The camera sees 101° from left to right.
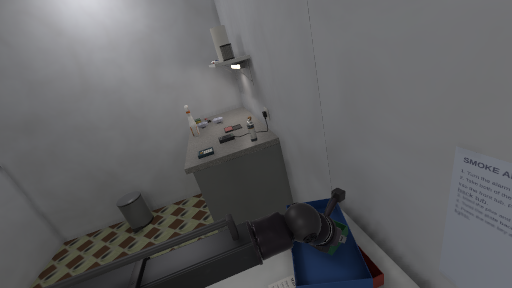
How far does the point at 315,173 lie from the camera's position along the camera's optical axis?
3.126 ft

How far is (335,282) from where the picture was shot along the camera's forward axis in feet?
1.56

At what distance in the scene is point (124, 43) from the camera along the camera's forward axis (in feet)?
6.51

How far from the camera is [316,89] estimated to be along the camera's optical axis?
69.8 centimetres

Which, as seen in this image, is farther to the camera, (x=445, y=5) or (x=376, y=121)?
(x=376, y=121)

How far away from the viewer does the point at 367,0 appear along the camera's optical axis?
1.317 ft

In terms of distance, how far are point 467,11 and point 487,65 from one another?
0.07 m

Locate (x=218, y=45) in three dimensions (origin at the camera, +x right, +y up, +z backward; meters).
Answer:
(-0.270, 0.709, -1.521)

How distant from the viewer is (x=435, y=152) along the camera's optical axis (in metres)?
0.37

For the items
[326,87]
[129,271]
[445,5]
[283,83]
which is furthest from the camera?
[283,83]

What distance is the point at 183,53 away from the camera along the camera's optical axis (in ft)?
6.99

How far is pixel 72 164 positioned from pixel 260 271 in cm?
251.2

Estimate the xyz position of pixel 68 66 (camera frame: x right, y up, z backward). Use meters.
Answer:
(-1.719, 0.711, -1.938)

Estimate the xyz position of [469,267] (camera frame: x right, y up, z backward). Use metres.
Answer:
(0.381, -0.221, -0.378)

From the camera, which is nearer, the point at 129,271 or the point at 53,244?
the point at 129,271

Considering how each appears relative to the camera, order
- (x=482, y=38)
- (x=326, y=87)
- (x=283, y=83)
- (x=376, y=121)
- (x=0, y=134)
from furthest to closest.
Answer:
(x=0, y=134), (x=283, y=83), (x=326, y=87), (x=376, y=121), (x=482, y=38)

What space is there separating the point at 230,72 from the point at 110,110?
4.211ft

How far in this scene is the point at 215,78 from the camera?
228.3cm

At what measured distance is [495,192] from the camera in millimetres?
301

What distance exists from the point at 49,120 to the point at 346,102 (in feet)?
8.79

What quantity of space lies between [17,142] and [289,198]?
2.62 metres

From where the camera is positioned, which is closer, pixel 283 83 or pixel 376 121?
pixel 376 121

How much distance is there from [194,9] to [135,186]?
6.591ft
